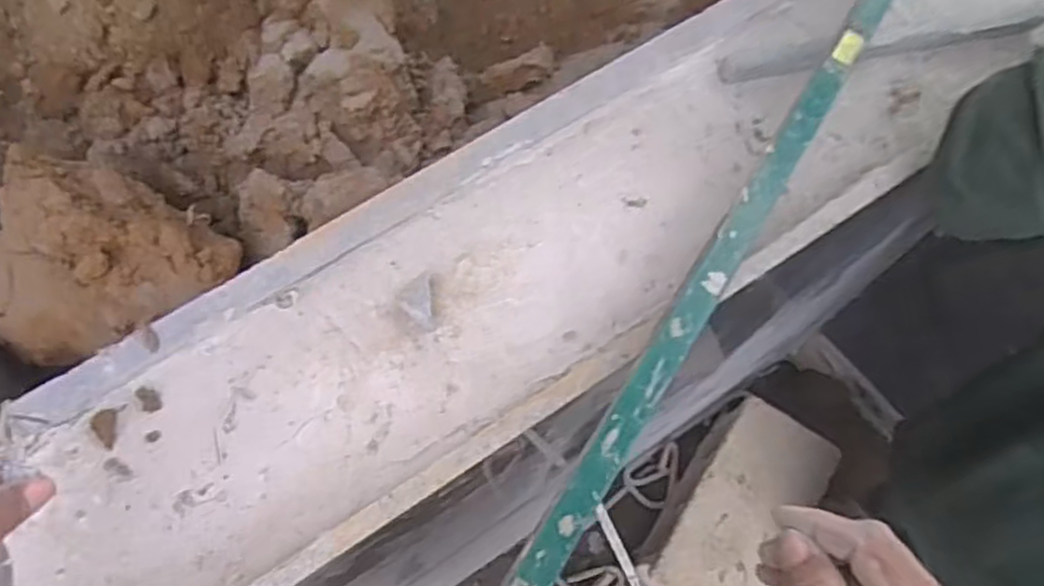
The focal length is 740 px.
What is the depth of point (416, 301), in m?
0.577
